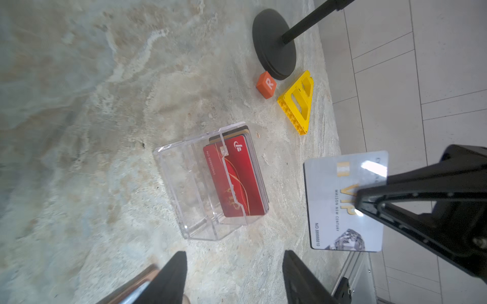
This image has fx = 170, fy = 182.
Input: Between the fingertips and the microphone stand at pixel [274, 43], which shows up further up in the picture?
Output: the microphone stand at pixel [274, 43]
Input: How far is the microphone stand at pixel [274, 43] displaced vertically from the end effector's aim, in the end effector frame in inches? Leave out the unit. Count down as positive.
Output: -5.1
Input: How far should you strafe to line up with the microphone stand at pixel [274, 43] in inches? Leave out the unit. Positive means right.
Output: 3.0
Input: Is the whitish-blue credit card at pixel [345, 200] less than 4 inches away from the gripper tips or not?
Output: no
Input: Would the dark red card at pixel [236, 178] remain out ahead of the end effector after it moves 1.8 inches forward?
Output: yes
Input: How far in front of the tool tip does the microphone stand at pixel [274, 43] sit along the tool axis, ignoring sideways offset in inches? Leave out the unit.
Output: 12.6
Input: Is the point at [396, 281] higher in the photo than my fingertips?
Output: no
